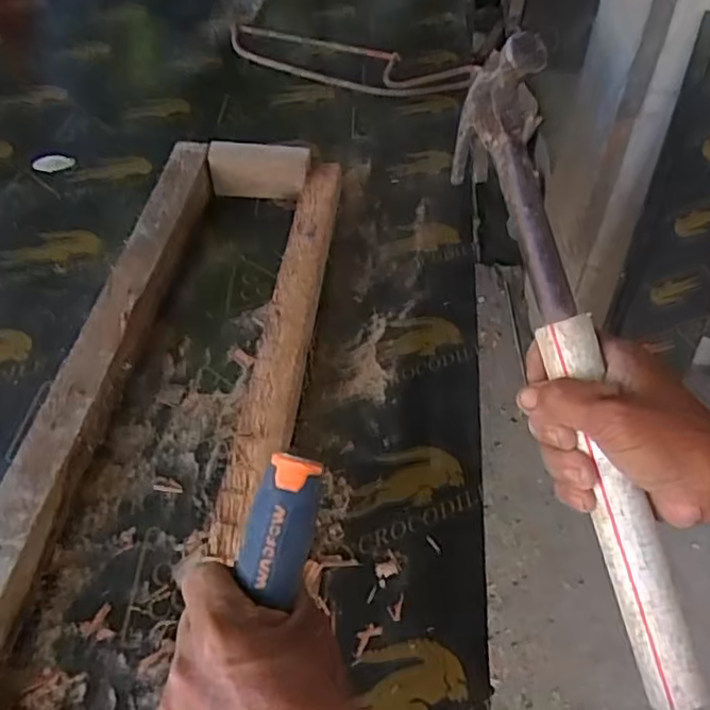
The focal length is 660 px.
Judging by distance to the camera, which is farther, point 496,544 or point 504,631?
point 496,544

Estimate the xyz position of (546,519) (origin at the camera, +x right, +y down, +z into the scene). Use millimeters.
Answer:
(435, 372, 1475)

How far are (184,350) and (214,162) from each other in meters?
0.261

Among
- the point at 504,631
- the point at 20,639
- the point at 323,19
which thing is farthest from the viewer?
the point at 504,631

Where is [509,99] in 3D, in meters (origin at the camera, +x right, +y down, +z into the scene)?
(0.089, -0.147, 0.373)

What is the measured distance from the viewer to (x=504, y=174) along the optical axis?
385mm

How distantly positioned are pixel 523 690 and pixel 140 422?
98.7 centimetres

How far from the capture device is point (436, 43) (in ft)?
3.657

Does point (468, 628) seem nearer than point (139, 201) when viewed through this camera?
Yes

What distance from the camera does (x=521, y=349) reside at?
5.950ft

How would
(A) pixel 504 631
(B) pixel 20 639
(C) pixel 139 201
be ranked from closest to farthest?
(B) pixel 20 639 < (C) pixel 139 201 < (A) pixel 504 631

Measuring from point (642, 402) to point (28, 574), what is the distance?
1.390 ft

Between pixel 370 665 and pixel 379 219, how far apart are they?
1.761 ft

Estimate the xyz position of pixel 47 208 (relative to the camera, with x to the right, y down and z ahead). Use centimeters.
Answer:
(-37.7, -17.9, 82.0)

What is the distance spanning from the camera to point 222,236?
0.731m

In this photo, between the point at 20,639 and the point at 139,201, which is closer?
the point at 20,639

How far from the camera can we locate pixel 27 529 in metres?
0.483

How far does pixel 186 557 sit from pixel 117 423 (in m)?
0.152

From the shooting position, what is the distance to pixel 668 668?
0.343m

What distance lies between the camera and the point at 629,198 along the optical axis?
1.472m

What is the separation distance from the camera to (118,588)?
1.624 feet

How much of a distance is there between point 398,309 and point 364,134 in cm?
34.8

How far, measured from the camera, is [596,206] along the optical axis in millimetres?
1544
